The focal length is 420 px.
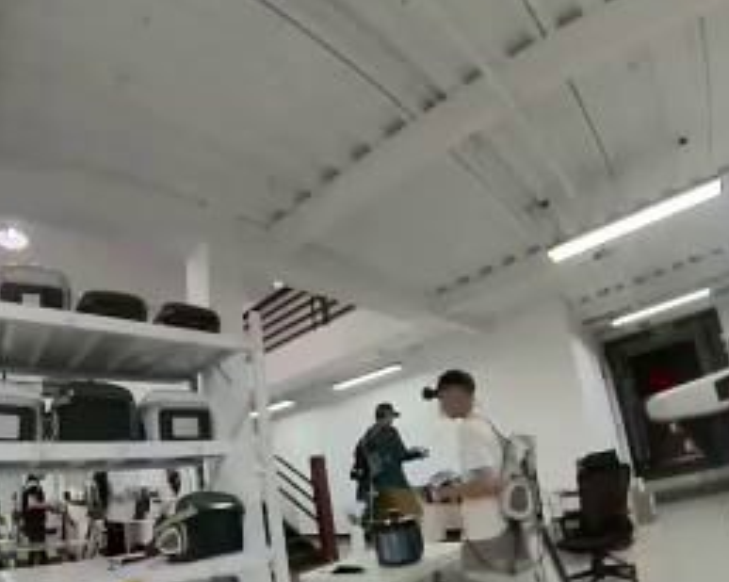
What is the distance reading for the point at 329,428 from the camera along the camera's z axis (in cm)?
583.2

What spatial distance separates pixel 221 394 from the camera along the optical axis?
1.887m

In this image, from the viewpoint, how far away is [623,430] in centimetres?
530.9

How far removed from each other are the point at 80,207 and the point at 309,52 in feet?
4.283

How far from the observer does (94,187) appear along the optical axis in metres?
1.973

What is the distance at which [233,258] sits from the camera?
246.1 cm

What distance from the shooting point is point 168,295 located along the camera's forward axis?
3.996 meters

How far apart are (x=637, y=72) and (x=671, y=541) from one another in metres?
4.063

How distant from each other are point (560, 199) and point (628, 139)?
2.202 feet

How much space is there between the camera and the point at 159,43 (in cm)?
152.2

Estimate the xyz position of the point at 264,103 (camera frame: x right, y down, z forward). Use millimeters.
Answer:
(-452, -885, 1926)

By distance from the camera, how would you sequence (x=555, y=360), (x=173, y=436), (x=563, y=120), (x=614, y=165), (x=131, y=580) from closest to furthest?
(x=131, y=580) → (x=173, y=436) → (x=563, y=120) → (x=614, y=165) → (x=555, y=360)

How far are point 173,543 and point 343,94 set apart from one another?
6.658 ft

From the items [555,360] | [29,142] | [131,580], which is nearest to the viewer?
[131,580]

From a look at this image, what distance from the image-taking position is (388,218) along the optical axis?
299.1 centimetres

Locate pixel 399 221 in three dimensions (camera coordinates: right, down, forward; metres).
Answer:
(0.250, -0.494, 3.054)

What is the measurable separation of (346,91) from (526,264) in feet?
8.239

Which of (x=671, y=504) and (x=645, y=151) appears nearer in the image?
(x=645, y=151)

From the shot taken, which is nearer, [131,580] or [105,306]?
[131,580]

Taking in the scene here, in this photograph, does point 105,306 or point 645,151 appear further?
point 645,151

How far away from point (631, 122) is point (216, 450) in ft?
9.451

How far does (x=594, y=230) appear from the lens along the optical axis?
8.763ft

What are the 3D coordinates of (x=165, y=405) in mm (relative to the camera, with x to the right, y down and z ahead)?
(-766, 422, 1488)
